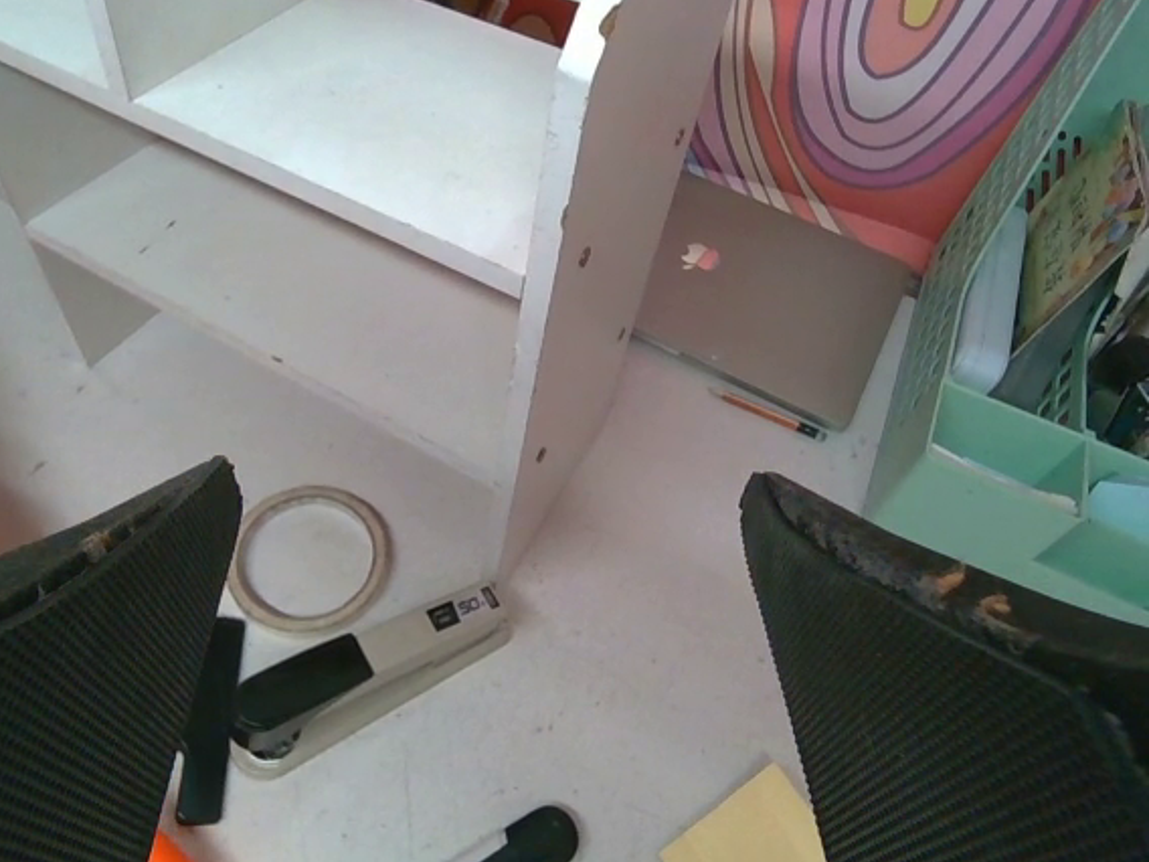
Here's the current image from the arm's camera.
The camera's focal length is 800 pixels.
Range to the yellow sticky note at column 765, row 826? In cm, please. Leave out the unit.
39.0
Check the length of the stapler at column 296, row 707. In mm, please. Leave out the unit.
147
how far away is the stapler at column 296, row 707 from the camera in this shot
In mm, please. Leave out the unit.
362
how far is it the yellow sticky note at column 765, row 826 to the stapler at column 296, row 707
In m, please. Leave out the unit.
0.236
